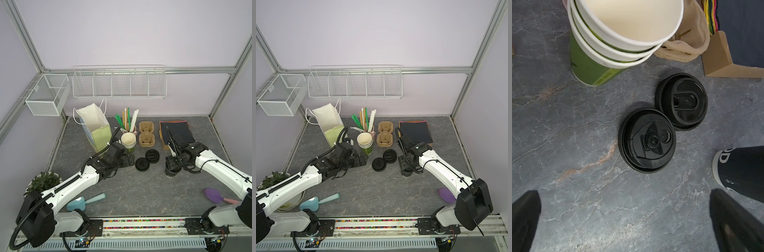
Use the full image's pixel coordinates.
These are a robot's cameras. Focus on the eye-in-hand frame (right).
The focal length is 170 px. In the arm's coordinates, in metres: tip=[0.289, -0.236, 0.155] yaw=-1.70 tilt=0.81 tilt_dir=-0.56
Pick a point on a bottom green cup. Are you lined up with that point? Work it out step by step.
Bottom green cup: at (593, 72)
Where the gripper would land, going straight down: (574, 173)
Error right in the image ≈ 0.002 m
Error up in the image ≈ 0.101 m
Image right, in the arm's axes = (cos(yaw), sin(yaw)) = (cos(-1.70), sin(-1.70)) = (-0.129, -0.992)
Image up, in the arm's axes = (-sin(yaw), cos(yaw)) = (0.992, -0.129)
Move = error right · image right + error up · image up = 0.002 · (-0.129, -0.992) + 0.101 · (0.992, -0.129) = (0.100, -0.015) m
New position = tip + move = (0.289, -0.236) + (0.100, -0.015) = (0.389, -0.251) m
Length of the move = √(0.100² + (-0.015)²) = 0.101 m
Lined up (within 0.02 m)? 0.101 ≥ 0.02, so no
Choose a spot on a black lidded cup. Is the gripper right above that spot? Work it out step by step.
Black lidded cup: at (749, 171)
Where the gripper would land, going straight down: (574, 173)
Error right in the image ≈ 0.232 m
Error up in the image ≈ -0.004 m
Image right, in the arm's axes = (cos(yaw), sin(yaw)) = (cos(-1.70), sin(-1.70)) = (-0.129, -0.992)
Image up, in the arm's axes = (-sin(yaw), cos(yaw)) = (0.992, -0.129)
Move = error right · image right + error up · image up = 0.232 · (-0.129, -0.992) + (-0.004) · (0.992, -0.129) = (-0.034, -0.230) m
New position = tip + move = (0.289, -0.236) + (-0.034, -0.230) = (0.255, -0.466) m
Length of the move = √((-0.034)² + (-0.230)²) = 0.232 m
Lined up (within 0.02 m)? 0.232 ≥ 0.02, so no
